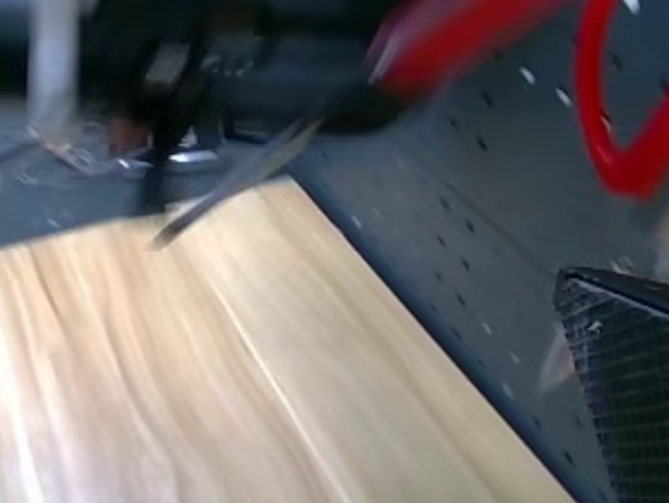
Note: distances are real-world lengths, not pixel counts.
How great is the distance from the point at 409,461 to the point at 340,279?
15.0 centimetres

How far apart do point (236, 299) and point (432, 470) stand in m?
0.17

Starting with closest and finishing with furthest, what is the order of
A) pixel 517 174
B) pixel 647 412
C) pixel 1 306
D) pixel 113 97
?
pixel 647 412 < pixel 113 97 < pixel 517 174 < pixel 1 306

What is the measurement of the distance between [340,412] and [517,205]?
0.474 ft

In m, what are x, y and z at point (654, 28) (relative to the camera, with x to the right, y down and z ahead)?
(0.107, -0.076, 0.319)

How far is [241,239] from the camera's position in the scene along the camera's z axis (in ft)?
1.98

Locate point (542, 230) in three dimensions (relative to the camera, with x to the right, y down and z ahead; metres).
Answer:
(0.089, -0.010, 0.411)

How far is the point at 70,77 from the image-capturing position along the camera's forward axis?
224 millimetres

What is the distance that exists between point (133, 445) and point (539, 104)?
0.26 metres

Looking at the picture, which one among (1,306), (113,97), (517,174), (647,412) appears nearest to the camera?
(647,412)

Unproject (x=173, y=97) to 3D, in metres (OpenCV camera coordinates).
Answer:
(-0.046, -0.044, 0.250)

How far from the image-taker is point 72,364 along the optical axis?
49.7cm

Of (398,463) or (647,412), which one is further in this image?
(398,463)

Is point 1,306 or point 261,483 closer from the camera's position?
point 261,483

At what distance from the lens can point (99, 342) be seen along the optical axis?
1.688ft

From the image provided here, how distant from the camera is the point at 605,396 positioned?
103 millimetres

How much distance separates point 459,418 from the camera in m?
0.48

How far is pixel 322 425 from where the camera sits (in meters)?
0.47

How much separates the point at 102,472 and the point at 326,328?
0.16 metres

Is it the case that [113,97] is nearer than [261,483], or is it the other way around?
[113,97]

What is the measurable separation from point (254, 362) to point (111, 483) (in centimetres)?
11.3

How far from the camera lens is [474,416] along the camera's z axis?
1.579 feet

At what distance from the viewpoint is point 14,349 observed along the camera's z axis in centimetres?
50.4
